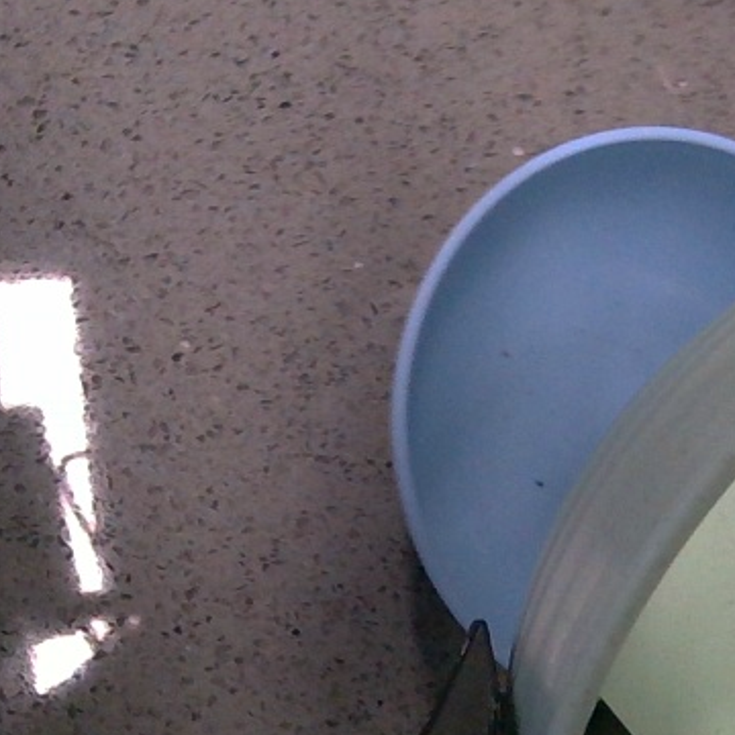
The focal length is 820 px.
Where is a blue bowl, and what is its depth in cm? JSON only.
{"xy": [623, 237], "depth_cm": 20.4}
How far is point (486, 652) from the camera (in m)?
0.093
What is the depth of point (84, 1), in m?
0.204
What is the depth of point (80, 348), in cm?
20.1
